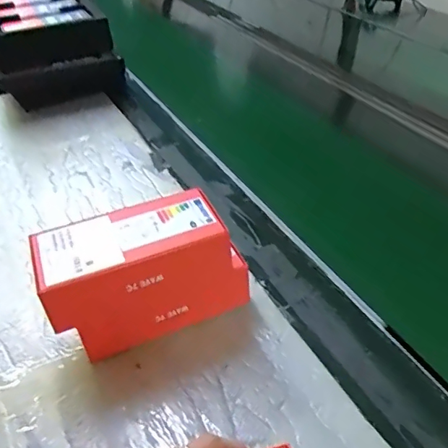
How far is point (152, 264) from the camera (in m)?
0.48
